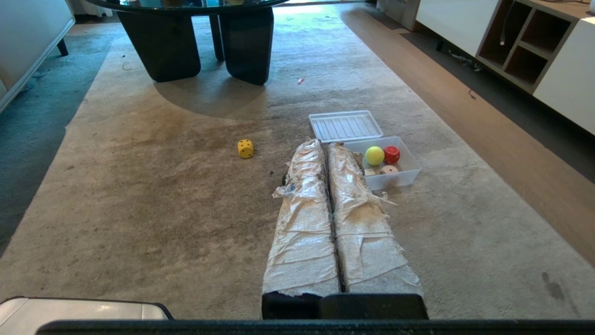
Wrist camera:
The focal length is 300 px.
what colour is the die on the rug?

the die is yellow.

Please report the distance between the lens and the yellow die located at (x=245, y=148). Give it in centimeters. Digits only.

105.4

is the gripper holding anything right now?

no, nothing that i can see

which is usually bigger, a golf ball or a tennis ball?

a tennis ball is bigger than a golf ball.

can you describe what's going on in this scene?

it's a room with a worn-looking rug, a table with chunky legs at the back and a low cabinet on the right. a die sits on the rug, near an open plastic container with a few small things in it. two tape-wrapped gripper fingers reach in from the bottom.

